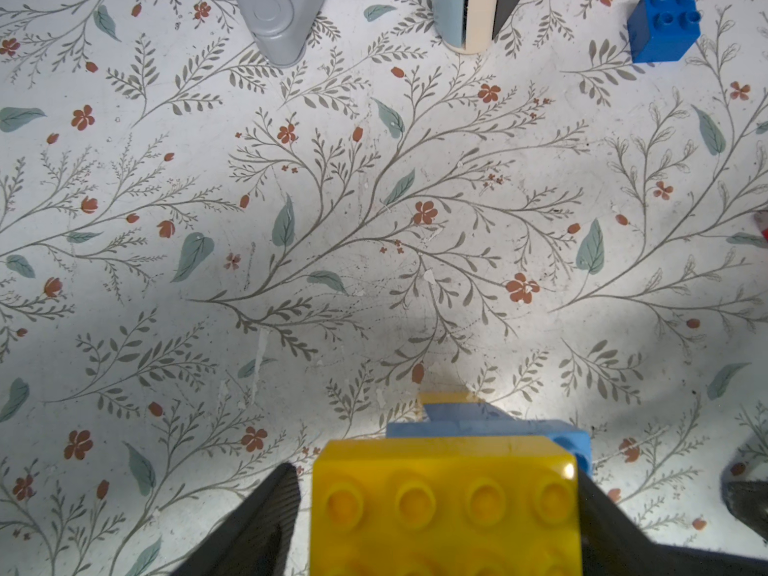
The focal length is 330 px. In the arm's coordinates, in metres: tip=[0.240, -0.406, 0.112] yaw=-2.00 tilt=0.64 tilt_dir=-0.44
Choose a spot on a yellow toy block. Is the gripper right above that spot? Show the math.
Yellow toy block: pixel (444, 508)
Going straight down, the gripper lands at: (423, 478)
Error right in the image ≈ 0.005 m
Error up in the image ≈ 0.002 m
Image right, in the arm's axes = (cos(yaw), sin(yaw)) = (cos(-2.00), sin(-2.00)) = (-0.416, -0.909)
Image up, in the arm's axes = (-sin(yaw), cos(yaw)) = (0.909, -0.416)
Move = error right · image right + error up · image up = 0.005 · (-0.416, -0.909) + 0.002 · (0.909, -0.416) = (0.000, -0.005) m
Target = tip + move = (0.240, -0.406) + (0.000, -0.005) = (0.240, -0.411) m
Distance to move = √(0.000² + (-0.005)²) = 0.005 m
Lined up (within 0.02 m)? 0.005 < 0.02, so yes
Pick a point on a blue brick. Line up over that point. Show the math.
Blue brick: pixel (663, 26)
Going straight down, the gripper lands at: (423, 478)
Error right in the image ≈ 0.151 m
Error up in the image ≈ 0.220 m
Image right, in the arm's axes = (cos(yaw), sin(yaw)) = (cos(-2.00), sin(-2.00)) = (-0.416, -0.909)
Image up, in the arm's axes = (-sin(yaw), cos(yaw)) = (0.909, -0.416)
Move = error right · image right + error up · image up = 0.151 · (-0.416, -0.909) + 0.220 · (0.909, -0.416) = (0.137, -0.229) m
Target = tip + move = (0.240, -0.406) + (0.137, -0.229) = (0.377, -0.635) m
Distance to move = √(0.137² + (-0.229)²) = 0.267 m
Lined up already (within 0.02 m)? 0.267 ≥ 0.02, so no
